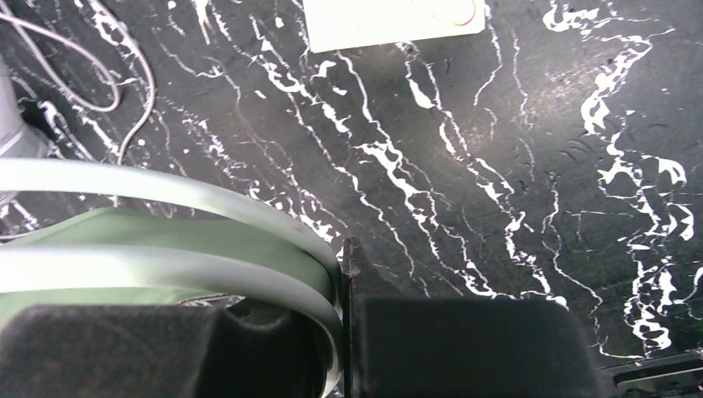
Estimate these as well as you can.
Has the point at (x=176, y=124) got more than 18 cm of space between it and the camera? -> yep
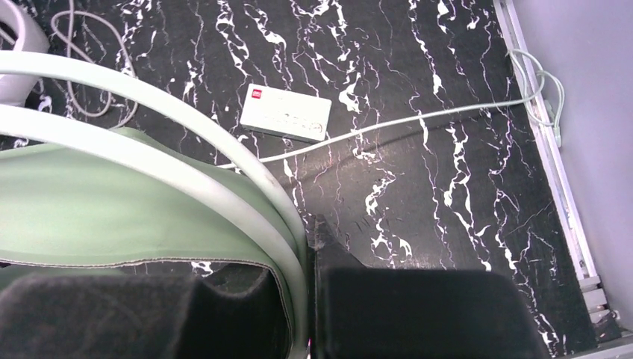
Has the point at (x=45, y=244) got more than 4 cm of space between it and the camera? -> yep
